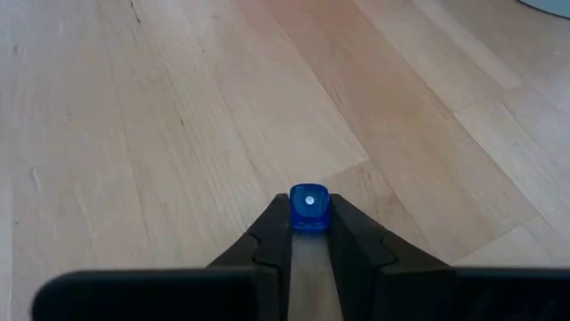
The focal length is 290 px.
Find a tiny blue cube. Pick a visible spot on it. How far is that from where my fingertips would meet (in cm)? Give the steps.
Where the fingertips would meet: pixel (311, 207), depth ≈ 10.9 cm
Tiny blue cube: pixel (309, 199), depth ≈ 9.5 cm
Ahead = object depth - fingertip depth = 9.5 - 10.9 = -1.4 cm
Right of the fingertips ≈ -0.2 cm
Down from the fingertips ≈ -0.5 cm
Distance = √(ahead² + right² + down²) = √((-1.4)² + (-0.2)² + (-0.5)²) = 1.5 cm
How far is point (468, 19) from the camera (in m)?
0.14
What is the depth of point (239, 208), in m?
0.10
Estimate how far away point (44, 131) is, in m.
0.12
